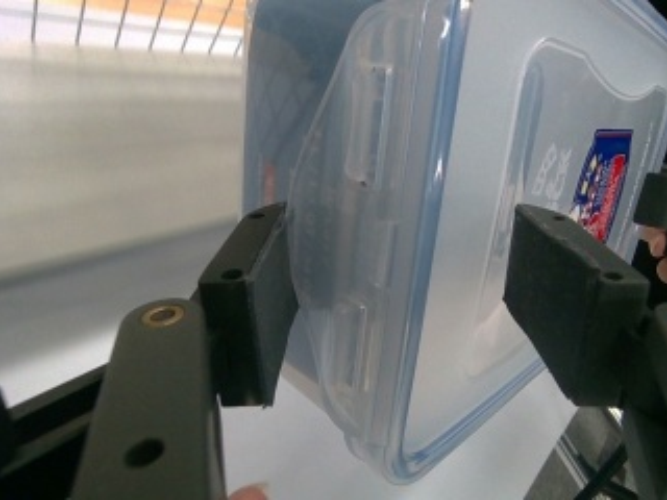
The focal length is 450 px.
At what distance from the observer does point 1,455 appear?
0.061m

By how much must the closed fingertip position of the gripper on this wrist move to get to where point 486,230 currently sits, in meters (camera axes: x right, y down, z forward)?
(0.020, -0.013, 0.002)

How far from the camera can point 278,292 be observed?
0.095m

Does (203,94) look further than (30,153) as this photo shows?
Yes

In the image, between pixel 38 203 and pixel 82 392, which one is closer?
pixel 82 392

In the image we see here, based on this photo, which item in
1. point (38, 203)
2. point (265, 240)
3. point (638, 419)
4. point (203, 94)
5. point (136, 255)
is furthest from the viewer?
point (203, 94)

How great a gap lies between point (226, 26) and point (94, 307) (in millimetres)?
273

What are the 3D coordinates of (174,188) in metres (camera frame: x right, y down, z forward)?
(-0.104, -0.040, 0.307)

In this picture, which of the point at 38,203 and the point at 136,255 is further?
the point at 136,255

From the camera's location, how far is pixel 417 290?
9.2 cm

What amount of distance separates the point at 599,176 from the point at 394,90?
138 millimetres

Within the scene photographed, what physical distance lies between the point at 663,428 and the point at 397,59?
7.5 cm

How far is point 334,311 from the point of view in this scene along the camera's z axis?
0.101 meters

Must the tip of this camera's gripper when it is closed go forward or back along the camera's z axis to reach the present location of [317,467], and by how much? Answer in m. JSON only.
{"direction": "forward", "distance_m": 0.165}

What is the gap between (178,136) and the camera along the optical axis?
1.087 feet

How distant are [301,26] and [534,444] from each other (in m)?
0.410

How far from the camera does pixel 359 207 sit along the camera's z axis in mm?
91

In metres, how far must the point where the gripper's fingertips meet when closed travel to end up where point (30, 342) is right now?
0.211

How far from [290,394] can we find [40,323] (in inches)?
5.59

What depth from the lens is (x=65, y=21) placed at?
325 millimetres

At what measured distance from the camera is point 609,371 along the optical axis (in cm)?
7.6

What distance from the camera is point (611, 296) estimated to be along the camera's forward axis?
0.227ft

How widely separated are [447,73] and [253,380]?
0.066 m

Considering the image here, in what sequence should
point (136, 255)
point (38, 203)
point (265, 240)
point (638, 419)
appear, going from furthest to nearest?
point (136, 255), point (38, 203), point (265, 240), point (638, 419)

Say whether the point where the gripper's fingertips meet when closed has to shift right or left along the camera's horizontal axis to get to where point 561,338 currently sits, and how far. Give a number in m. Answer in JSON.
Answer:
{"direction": "right", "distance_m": 0.023}

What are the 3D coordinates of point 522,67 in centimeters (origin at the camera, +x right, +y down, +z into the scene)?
(4.6, -4.5, 10.6)

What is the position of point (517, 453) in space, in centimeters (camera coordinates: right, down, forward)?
(15.8, 17.4, 37.3)
